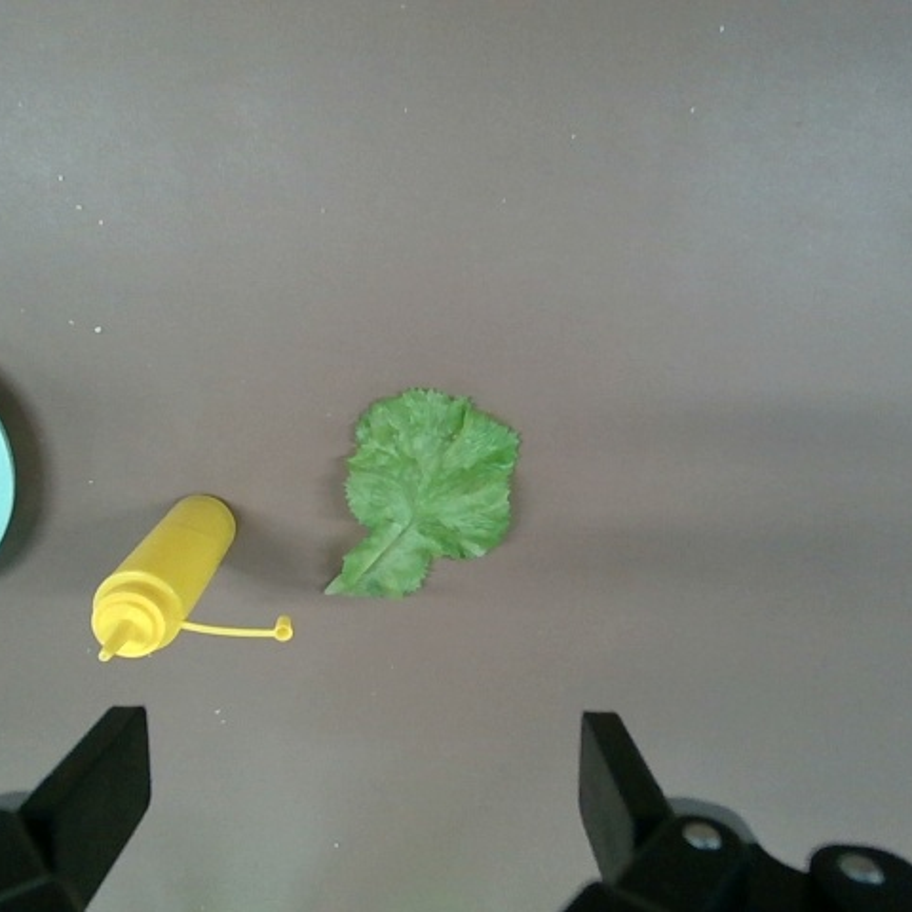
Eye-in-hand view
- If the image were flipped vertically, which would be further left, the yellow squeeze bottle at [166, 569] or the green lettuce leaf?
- The yellow squeeze bottle.
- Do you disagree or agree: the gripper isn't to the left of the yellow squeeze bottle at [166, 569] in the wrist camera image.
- Agree.
